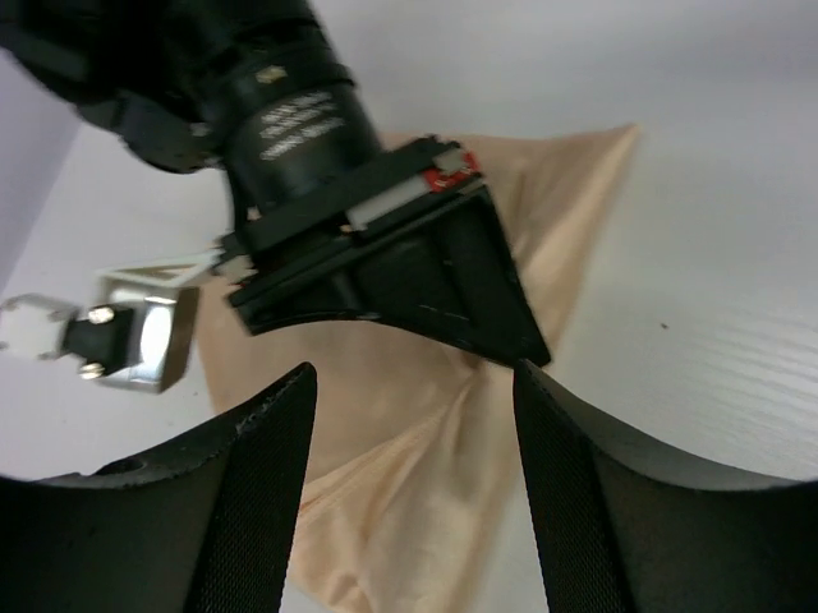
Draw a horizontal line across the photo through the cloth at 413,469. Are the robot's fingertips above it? Yes.
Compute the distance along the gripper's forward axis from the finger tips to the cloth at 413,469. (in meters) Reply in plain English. Close to 0.012 m.
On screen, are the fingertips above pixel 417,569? Yes.
